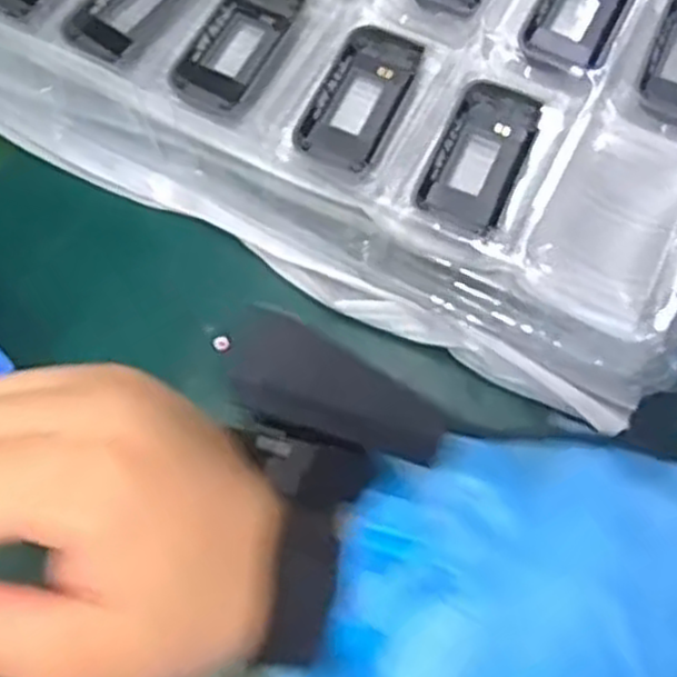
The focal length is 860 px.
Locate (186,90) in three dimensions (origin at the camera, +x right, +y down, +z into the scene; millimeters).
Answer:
(-68, -111, 373)

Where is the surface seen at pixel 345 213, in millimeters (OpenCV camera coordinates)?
(3, -55, 375)

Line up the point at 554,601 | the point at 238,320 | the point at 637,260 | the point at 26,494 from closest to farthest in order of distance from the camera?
the point at 26,494 < the point at 554,601 < the point at 637,260 < the point at 238,320

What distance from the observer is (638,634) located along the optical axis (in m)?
0.291

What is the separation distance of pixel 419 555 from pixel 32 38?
0.286 m

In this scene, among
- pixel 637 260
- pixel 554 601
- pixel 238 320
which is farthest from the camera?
pixel 238 320

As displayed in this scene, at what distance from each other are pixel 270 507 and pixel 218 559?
23 millimetres

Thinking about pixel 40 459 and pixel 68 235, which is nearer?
pixel 40 459

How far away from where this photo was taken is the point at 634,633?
0.291 m

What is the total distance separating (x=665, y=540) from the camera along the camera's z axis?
0.306 metres

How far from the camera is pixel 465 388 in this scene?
0.401 m

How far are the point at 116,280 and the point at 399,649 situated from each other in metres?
0.235

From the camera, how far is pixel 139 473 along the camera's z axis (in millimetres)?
231

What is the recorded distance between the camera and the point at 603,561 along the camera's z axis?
295 millimetres

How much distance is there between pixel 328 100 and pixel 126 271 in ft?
0.434

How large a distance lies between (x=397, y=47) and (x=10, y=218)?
215mm

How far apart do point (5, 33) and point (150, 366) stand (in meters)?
0.173

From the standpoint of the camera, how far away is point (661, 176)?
0.380 metres

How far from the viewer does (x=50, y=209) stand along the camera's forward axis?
43.2 cm

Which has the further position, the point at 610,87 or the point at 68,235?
the point at 68,235

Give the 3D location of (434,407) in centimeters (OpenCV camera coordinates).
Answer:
(4.3, 3.0, 40.5)

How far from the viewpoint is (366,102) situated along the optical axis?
382mm
